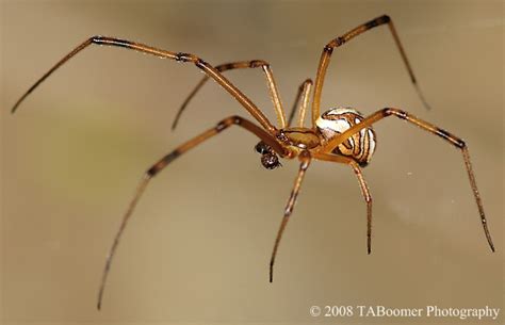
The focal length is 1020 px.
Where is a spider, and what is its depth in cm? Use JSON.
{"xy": [284, 139], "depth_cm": 5.4}
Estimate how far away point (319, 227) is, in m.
0.060
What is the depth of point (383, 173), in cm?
6.3
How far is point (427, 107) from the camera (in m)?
0.066
